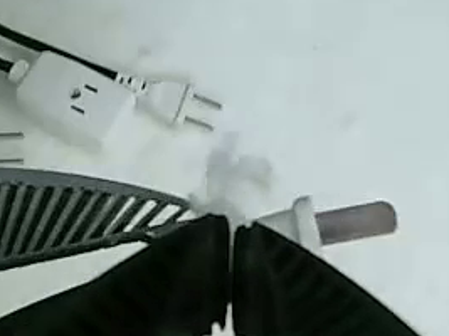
Query: Can I get the width of the plug located at (78, 103)? Answer in centimeters.
Result: 3.3
Query: From this vantage point, how far off is the plug located at (78, 103)? Answer in centimeters.
Result: 34.7
Query: How long is the plug located at (78, 103) from one end to the other? Answer in centimeters.
Result: 5.6
